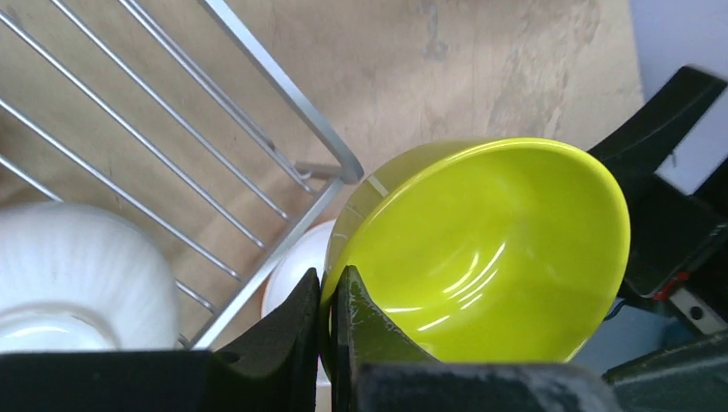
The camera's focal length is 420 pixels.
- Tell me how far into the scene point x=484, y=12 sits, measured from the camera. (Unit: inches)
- 15.9 in
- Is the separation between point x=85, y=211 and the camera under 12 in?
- yep
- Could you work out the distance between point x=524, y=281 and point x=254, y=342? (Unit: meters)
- 0.133 m
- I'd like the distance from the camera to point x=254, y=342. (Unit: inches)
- 3.1 in
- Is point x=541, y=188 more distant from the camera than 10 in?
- nope
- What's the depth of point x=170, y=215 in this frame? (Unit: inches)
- 10.5 in
